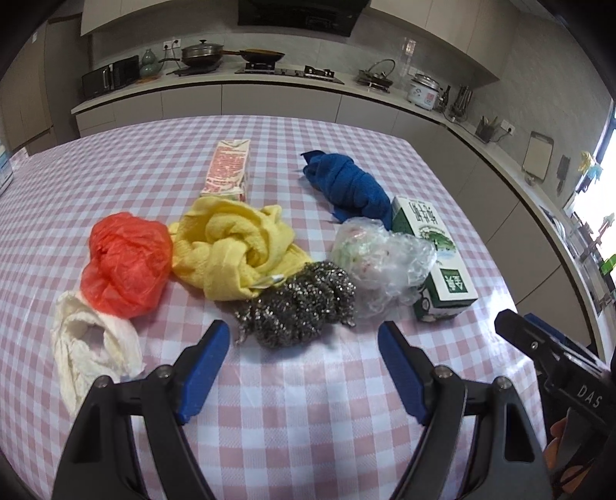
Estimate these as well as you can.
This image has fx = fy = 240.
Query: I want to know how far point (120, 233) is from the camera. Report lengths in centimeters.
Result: 13.5
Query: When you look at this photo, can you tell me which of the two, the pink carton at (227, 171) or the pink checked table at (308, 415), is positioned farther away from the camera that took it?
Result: pink carton
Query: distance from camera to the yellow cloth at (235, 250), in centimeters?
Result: 14.6
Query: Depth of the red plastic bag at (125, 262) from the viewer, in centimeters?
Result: 12.8
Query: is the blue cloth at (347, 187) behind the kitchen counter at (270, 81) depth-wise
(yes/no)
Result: No
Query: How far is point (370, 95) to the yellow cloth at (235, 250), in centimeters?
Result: 165.0
